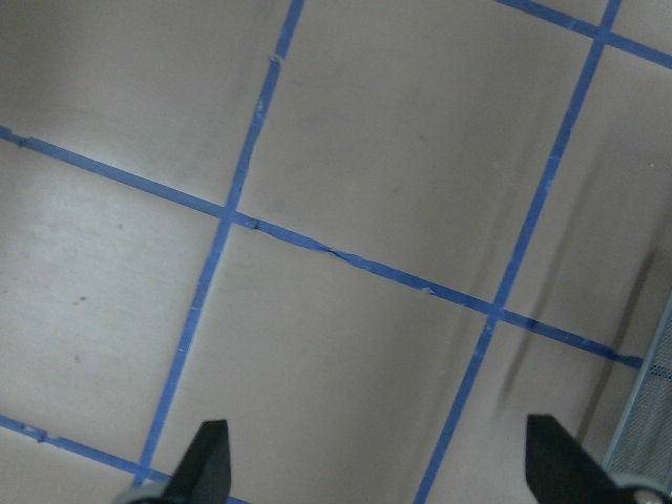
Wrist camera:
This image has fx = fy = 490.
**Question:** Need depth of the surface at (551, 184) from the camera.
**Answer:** 39.9 cm

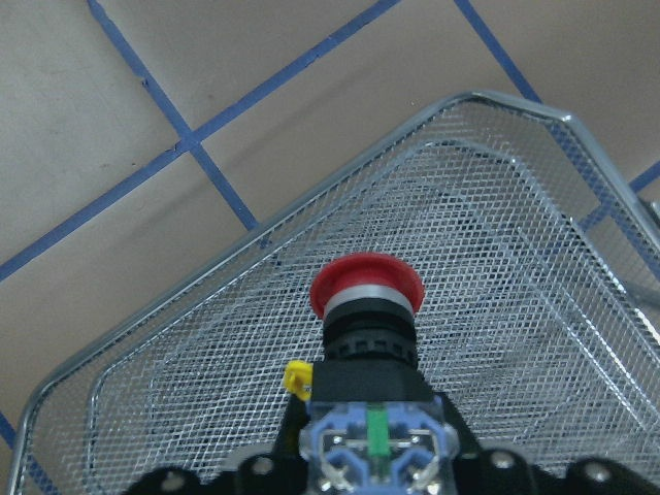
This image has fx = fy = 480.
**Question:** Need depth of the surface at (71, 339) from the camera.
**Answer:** 35.7 cm

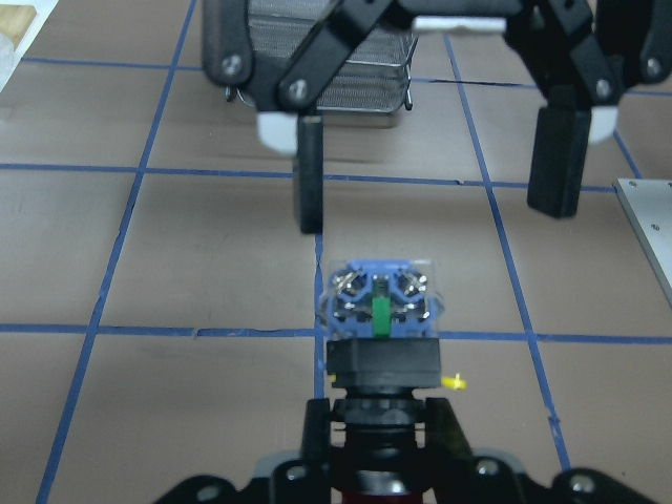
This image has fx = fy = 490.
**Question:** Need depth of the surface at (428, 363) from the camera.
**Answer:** 14.3 cm

